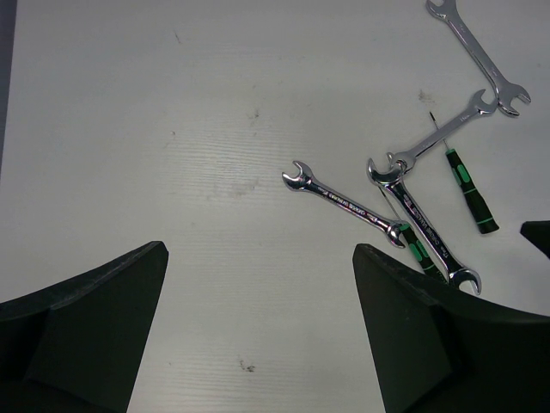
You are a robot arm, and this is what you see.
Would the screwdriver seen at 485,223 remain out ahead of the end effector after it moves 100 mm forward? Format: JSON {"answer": true}
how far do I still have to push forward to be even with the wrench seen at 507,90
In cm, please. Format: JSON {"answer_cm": 26.4}
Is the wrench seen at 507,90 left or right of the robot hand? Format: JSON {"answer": "right"}
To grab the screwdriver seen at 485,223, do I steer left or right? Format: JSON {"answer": "right"}
